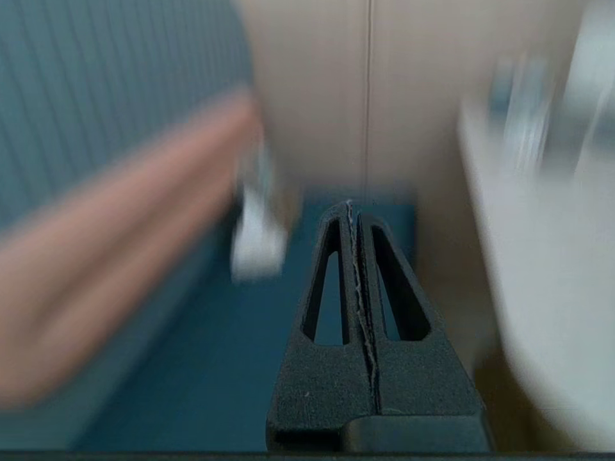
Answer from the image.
[request] What's the range from the camera to point (264, 99)?
[reply] It's 1411mm away.
[request] how far away is point (246, 175) from the camera in this shot
[reply] 1073mm from the camera.
[request] farther from camera: point (423, 70) than point (593, 287)?
[reply] Yes
[request] how far is it point (246, 175) to point (111, 48)
[reply] Just about 413mm.
[request] How far does point (178, 72) lie from the point of view of this shot?
[reply] Maybe 941mm.
[request] I wonder if point (254, 148) is further away from the camera than point (111, 48).
[reply] Yes
[request] Find the real distance, not the image one, between point (264, 99) and point (254, 148).
[reply] approx 303mm
